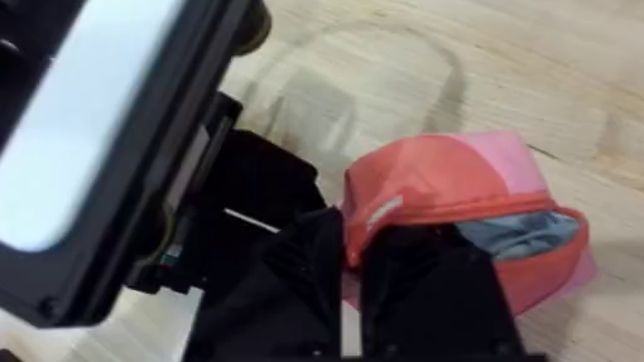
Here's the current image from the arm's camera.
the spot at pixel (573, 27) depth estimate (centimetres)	34.5
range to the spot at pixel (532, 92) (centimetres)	34.6
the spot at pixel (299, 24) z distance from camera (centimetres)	42.1
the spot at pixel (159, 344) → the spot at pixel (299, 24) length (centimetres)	31.1
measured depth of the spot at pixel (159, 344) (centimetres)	41.1
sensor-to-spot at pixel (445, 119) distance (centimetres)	36.4
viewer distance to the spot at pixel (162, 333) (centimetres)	41.2
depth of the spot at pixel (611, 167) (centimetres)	32.0
